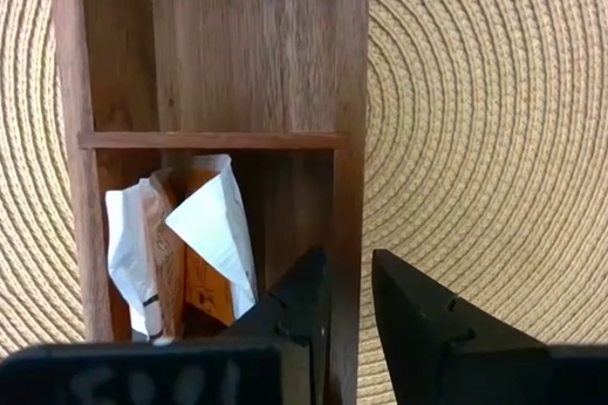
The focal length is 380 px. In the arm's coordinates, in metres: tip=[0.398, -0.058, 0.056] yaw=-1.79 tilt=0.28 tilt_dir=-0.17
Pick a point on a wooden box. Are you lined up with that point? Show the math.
Wooden box: at (211, 67)
Spot straight below the gripper: (354, 263)
Error right in the picture: about -0.047 m
Error up in the picture: about 0.062 m
Picture right, in the arm's axes = (cos(yaw), sin(yaw)) = (cos(-1.79), sin(-1.79)) = (-0.217, -0.976)
Picture up, in the arm's axes = (-sin(yaw), cos(yaw)) = (0.976, -0.217)
Move = error right * picture right + error up * picture up = -0.047 * (-0.217, -0.976) + 0.062 * (0.976, -0.217) = (0.071, 0.032) m
Goal = tip + move = (0.398, -0.058) + (0.071, 0.032) = (0.469, -0.026) m
Length of the move = sqrt(0.071^2 + 0.032^2) = 0.078 m
Lined up (within 0.02 m)? 0.078 >= 0.02, so no
